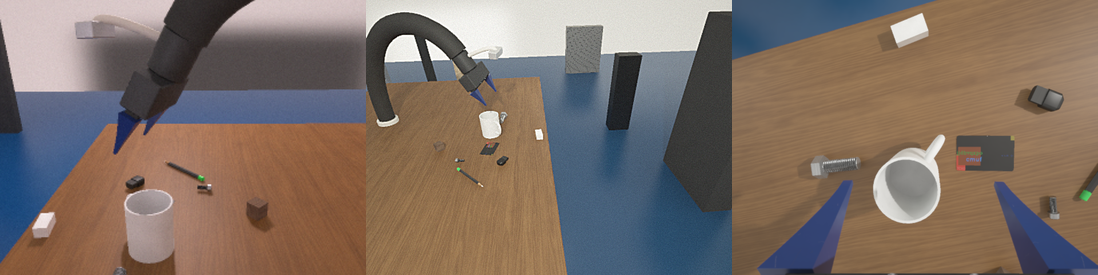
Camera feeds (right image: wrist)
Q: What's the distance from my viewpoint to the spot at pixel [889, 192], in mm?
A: Approximately 315 mm.
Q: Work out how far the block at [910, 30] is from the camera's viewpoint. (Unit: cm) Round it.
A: 31 cm from the camera.
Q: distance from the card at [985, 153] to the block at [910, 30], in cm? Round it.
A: My estimate is 21 cm.
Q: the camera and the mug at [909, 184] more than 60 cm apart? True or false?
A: false
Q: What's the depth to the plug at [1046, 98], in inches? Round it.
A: Roughly 12 in.
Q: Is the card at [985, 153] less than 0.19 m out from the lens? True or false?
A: false
